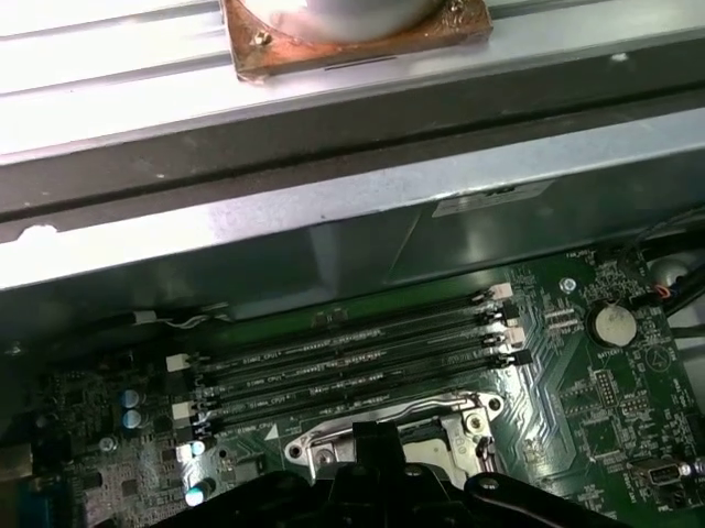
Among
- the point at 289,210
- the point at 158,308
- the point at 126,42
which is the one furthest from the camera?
the point at 126,42

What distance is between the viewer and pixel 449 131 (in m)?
0.067

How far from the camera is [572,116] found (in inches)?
2.72

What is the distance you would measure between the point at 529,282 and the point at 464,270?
37 mm

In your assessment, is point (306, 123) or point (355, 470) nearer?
point (306, 123)

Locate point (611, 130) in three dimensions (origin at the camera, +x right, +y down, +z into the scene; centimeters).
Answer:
(4.2, -2.2, 6.9)

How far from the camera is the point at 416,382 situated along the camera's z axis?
0.203 metres

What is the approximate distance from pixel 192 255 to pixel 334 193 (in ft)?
0.076

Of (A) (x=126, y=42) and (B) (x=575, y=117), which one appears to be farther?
(A) (x=126, y=42)

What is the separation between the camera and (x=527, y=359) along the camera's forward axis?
19.0 cm

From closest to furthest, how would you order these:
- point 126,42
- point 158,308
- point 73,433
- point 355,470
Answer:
point 355,470
point 158,308
point 73,433
point 126,42

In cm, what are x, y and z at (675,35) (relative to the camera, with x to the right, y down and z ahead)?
(19.9, -14.3, 26.5)

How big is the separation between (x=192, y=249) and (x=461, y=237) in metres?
0.099

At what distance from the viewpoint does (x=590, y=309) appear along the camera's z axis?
214 mm

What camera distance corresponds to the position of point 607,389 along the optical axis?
8.10 inches

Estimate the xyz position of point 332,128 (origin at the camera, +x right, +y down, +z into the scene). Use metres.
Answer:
(-0.003, -0.021, 0.066)

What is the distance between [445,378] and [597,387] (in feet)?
0.241

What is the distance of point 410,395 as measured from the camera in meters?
0.201

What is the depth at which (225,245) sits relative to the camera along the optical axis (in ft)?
0.213

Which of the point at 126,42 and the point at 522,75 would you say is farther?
the point at 126,42

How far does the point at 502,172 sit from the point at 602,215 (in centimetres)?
11.2

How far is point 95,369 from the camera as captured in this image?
20.2 cm

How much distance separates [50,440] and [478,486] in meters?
0.179
